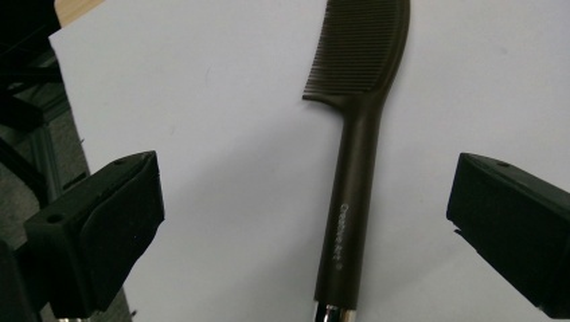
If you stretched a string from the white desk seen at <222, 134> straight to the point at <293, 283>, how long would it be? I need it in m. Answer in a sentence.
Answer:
That's roughly 0.097m.
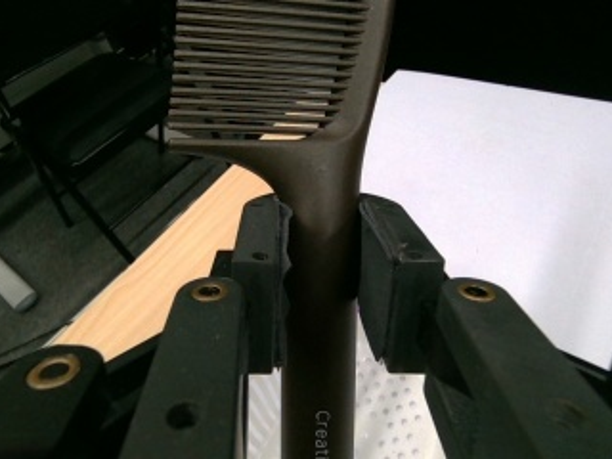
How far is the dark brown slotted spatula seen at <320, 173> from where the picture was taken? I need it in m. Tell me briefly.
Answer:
Roughly 0.098m.
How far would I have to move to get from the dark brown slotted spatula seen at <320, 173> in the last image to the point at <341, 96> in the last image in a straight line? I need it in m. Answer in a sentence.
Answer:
I'd say 0.020m.
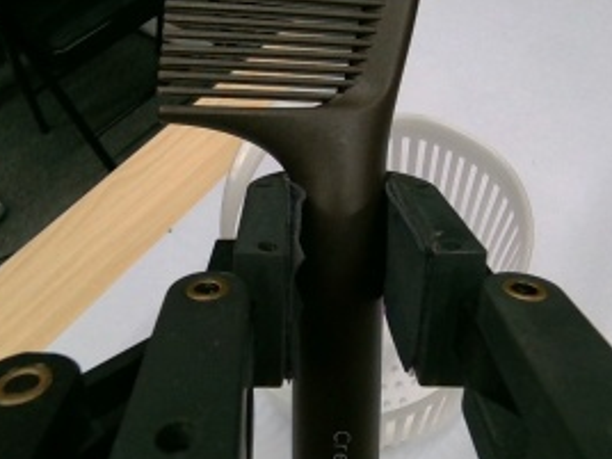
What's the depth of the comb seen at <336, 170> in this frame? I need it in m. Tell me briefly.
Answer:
Around 0.099m.
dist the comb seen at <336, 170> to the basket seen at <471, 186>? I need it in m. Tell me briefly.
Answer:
Best guess: 0.149m.
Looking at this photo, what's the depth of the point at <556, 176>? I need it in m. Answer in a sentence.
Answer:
It's about 0.314m away.
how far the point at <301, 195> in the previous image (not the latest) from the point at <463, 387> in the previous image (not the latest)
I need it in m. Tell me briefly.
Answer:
roughly 0.053m
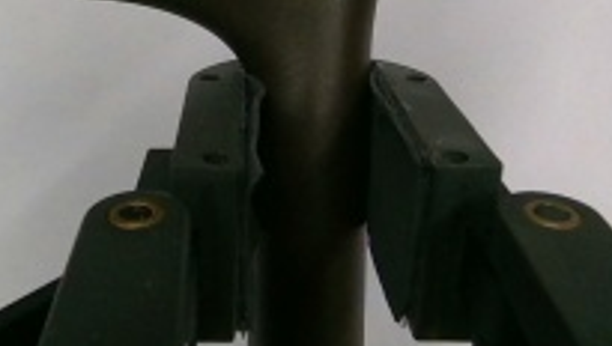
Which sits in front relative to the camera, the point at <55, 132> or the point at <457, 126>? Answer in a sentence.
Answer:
The point at <457, 126> is nearer.
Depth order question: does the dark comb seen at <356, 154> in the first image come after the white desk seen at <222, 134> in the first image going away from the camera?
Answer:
No
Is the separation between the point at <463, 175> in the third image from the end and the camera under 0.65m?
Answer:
Yes
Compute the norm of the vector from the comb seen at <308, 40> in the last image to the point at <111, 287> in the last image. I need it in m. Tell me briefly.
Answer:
roughly 0.050m
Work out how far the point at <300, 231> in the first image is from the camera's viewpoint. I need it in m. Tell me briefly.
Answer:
Somewhere near 0.153m.
